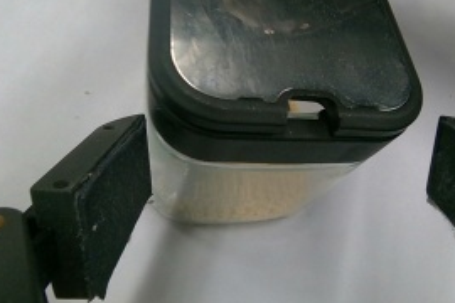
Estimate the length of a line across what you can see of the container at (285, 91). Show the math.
Physical size ≈ 7.5 cm
Opposite edges: (149, 76), (415, 76)
Size in pixels = 415 − 149 = 266 px
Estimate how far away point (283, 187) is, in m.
0.12
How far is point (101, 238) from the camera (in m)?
0.07
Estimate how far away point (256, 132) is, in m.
0.09
